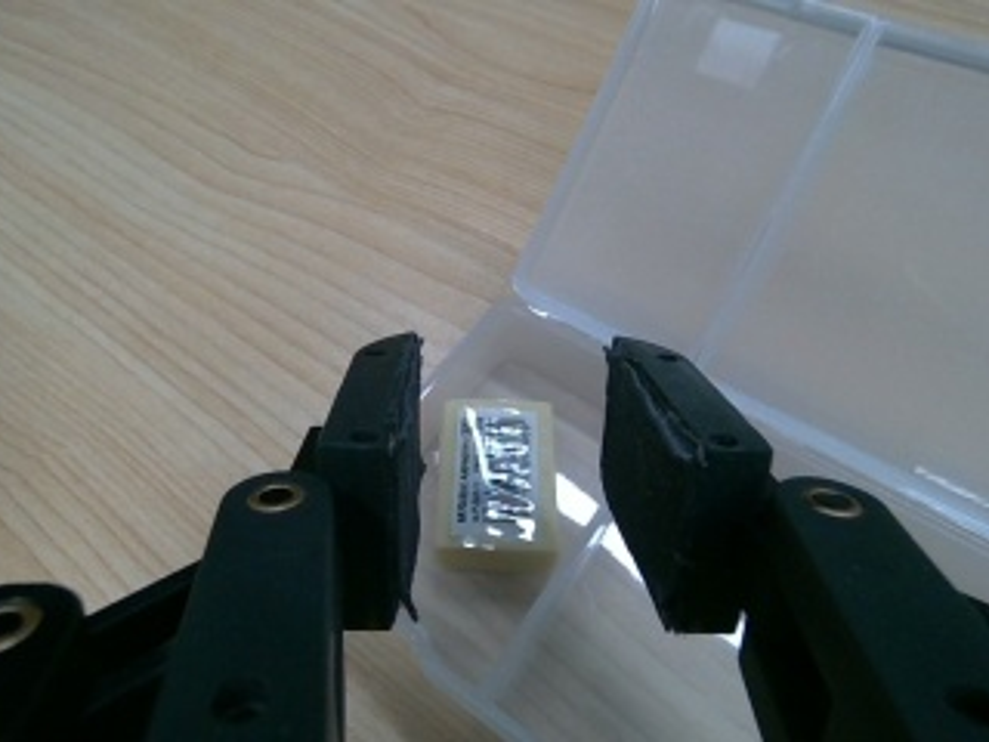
Measured end to end, the small cream eraser at <496, 456> is approximately 0.03 m.
Width-wise, the small cream eraser at <496, 456> comes in at 0.02 m.
From where the picture was taken, the small cream eraser at <496, 456> is about 0.13 m away.
